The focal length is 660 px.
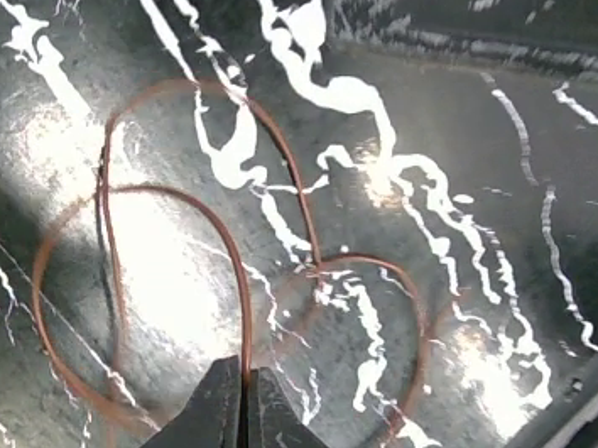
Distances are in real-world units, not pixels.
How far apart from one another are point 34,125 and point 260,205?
0.250ft

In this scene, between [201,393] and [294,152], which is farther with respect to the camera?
[294,152]

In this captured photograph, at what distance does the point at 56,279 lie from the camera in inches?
7.81

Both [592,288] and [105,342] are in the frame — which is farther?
[592,288]

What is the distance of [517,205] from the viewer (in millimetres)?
277

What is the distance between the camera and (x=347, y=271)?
0.245m

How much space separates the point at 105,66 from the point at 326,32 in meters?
0.075

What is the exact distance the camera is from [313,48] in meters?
0.227

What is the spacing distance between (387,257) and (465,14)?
15.5cm

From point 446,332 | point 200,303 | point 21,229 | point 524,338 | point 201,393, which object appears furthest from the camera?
point 524,338

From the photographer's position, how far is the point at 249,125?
220 mm

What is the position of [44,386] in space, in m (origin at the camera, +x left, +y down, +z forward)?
(0.081, 0.051, 0.201)

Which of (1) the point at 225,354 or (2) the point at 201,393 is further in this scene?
(1) the point at 225,354

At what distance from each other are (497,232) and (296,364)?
10.0 cm

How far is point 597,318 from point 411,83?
0.149 meters

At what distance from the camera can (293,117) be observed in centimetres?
22.7

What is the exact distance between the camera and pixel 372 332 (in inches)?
9.99

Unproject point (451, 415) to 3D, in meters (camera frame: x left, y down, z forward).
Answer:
(-0.065, 0.082, 0.279)

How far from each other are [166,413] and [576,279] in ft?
0.802

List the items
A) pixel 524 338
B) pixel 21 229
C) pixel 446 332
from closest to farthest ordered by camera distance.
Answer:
pixel 21 229 → pixel 446 332 → pixel 524 338

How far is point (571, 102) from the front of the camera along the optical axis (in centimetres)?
28.2

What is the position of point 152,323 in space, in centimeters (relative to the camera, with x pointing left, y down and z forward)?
(4.8, 3.3, 21.4)

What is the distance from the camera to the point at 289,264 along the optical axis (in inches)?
9.21
